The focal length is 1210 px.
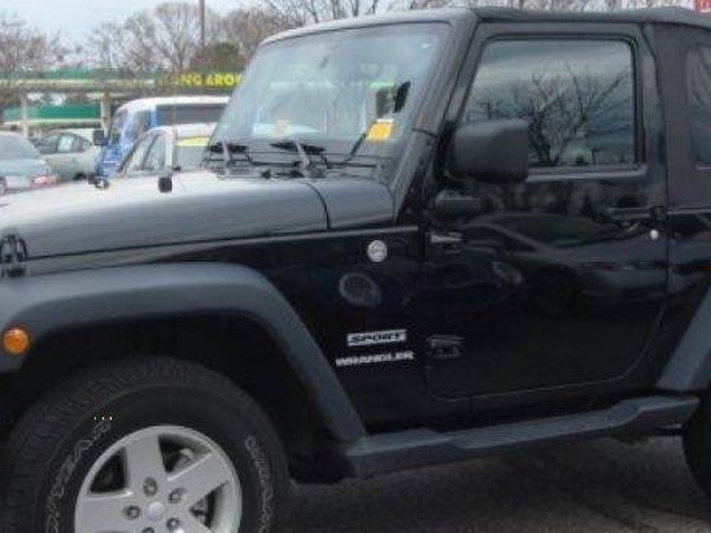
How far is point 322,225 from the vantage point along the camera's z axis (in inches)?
153

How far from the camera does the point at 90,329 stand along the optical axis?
3608 millimetres

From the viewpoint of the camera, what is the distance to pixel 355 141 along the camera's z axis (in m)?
4.37

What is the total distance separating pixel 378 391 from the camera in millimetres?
4029

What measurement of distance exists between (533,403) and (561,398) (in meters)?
0.13

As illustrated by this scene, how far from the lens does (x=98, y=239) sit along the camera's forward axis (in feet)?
11.9

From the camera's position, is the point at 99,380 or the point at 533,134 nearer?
the point at 99,380

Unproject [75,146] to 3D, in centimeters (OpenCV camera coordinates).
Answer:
(-717, -306, 3146)

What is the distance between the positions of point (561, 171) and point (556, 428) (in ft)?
3.05

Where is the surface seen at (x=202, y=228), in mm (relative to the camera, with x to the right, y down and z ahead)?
(-472, -116, 3761)

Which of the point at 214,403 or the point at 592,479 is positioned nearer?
the point at 214,403

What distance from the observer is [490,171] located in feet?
12.9

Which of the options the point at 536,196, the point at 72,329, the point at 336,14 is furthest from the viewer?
the point at 336,14

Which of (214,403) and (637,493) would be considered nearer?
(214,403)

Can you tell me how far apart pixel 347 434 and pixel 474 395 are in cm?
54

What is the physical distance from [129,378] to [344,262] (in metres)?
0.80

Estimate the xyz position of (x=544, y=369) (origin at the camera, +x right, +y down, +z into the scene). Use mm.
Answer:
(685, 373, 4336)

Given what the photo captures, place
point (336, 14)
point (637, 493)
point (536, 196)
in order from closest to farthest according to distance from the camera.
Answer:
point (536, 196) → point (637, 493) → point (336, 14)

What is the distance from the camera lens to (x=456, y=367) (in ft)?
13.6

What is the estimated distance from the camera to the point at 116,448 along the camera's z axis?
3.55 m

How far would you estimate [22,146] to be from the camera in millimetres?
20269

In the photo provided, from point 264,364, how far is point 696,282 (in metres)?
1.74

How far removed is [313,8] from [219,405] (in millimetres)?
15012
